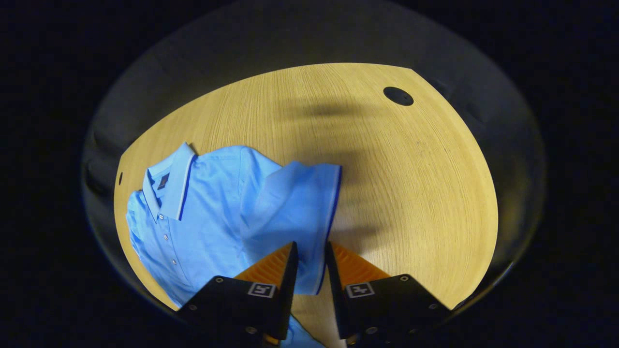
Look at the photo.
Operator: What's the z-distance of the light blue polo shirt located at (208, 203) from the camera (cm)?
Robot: Around 15.2 cm.
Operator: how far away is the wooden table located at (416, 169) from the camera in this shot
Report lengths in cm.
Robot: Roughly 15.3 cm from the viewpoint.
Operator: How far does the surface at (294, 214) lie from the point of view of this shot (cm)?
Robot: 14.7 cm.
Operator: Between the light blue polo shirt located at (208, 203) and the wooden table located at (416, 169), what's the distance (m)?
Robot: My estimate is 0.248 m.
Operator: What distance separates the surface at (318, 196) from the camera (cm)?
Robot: About 15.1 cm from the camera.
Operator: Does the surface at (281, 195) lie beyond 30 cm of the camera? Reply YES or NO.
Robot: NO
